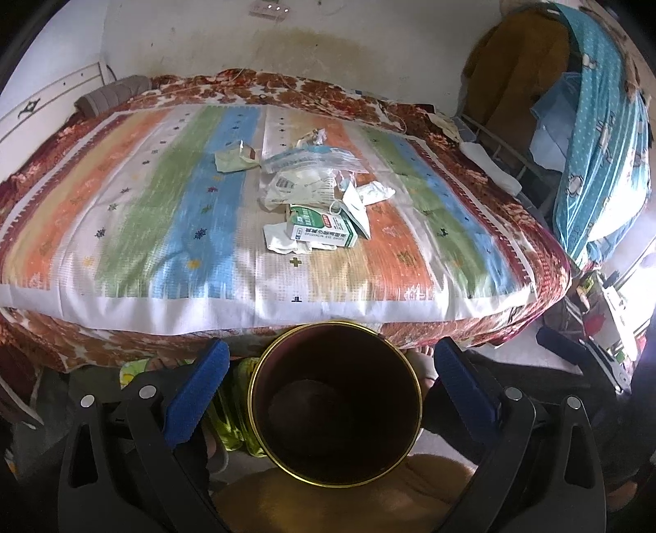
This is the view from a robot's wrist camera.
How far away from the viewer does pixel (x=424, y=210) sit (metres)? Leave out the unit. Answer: 0.570
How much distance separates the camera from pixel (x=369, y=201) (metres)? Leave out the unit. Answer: 0.510
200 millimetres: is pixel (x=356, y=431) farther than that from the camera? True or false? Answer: True
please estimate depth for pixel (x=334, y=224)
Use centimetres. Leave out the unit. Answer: 37.4
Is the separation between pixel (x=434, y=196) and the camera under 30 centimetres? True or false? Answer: False
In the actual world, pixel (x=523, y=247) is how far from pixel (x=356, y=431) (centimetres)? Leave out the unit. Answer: 67.2
